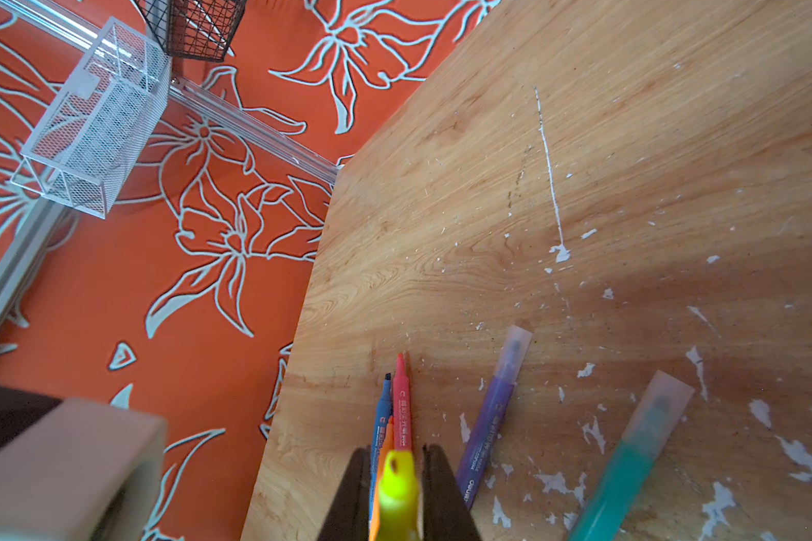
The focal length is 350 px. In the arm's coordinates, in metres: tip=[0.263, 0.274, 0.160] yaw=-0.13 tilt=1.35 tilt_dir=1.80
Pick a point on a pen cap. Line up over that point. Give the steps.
Pen cap: pixel (654, 418)
Going straight down, the gripper lands at: (393, 463)
Offset right in the picture ≈ 0.016 m
Offset up in the picture ≈ 0.028 m
Picture right, in the arm's axes = (cos(yaw), sin(yaw)) = (cos(-0.13), sin(-0.13)) = (0.992, -0.130)
Picture up, in the arm's axes = (-sin(yaw), cos(yaw)) = (0.130, 0.992)
Move = offset right × picture right + offset up × picture up = 0.016 × (0.992, -0.130) + 0.028 × (0.130, 0.992) = (0.020, 0.026) m
Target = tip + move = (0.263, 0.274) + (0.020, 0.026) = (0.283, 0.300) m
Distance to move = √(0.020² + 0.026²) = 0.033 m
Lined up before the move (within 0.02 m)? 0.033 ≥ 0.02, so no
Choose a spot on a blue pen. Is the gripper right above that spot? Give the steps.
Blue pen: pixel (383, 412)
Going straight down, the gripper lands at: (393, 463)
Offset right in the picture ≈ -0.206 m
Offset up in the picture ≈ 0.090 m
Picture right, in the arm's axes = (cos(yaw), sin(yaw)) = (cos(-0.13), sin(-0.13)) = (0.992, -0.130)
Picture up, in the arm's axes = (-sin(yaw), cos(yaw)) = (0.130, 0.992)
Move = offset right × picture right + offset up × picture up = -0.206 × (0.992, -0.130) + 0.090 × (0.130, 0.992) = (-0.193, 0.116) m
Target = tip + move = (0.263, 0.274) + (-0.193, 0.116) = (0.070, 0.390) m
Distance to move = √((-0.193)² + 0.116²) = 0.225 m
Lined up (within 0.02 m)? 0.225 ≥ 0.02, so no
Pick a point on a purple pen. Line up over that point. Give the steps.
Purple pen: pixel (517, 339)
Going straight down, the gripper lands at: (393, 463)
Offset right in the picture ≈ -0.044 m (measured parallel to the ground, though from here the point appears right of the landing spot)
Offset up in the picture ≈ 0.093 m
Picture right, in the arm's axes = (cos(yaw), sin(yaw)) = (cos(-0.13), sin(-0.13)) = (0.992, -0.130)
Picture up, in the arm's axes = (-sin(yaw), cos(yaw)) = (0.130, 0.992)
Move = offset right × picture right + offset up × picture up = -0.044 × (0.992, -0.130) + 0.093 × (0.130, 0.992) = (-0.032, 0.098) m
Target = tip + move = (0.263, 0.274) + (-0.032, 0.098) = (0.231, 0.372) m
Distance to move = √((-0.032)² + 0.098²) = 0.103 m
Lined up before the move (within 0.02 m)? 0.103 ≥ 0.02, so no
